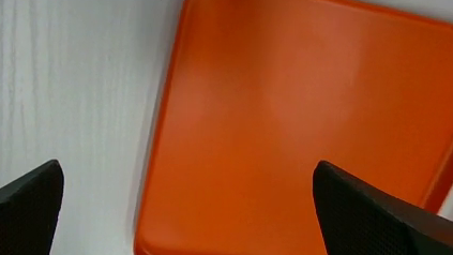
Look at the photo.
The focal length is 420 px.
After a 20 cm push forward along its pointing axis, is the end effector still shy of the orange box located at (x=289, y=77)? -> No
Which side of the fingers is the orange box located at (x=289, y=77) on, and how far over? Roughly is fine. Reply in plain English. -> Seen from the wrist camera, the orange box located at (x=289, y=77) is offset from the fingertips by 5 cm right.
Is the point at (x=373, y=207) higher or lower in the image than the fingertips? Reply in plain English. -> The point at (x=373, y=207) is lower in the image.
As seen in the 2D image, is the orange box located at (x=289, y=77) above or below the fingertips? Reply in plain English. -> The orange box located at (x=289, y=77) appears above the fingertips in the 2D image.
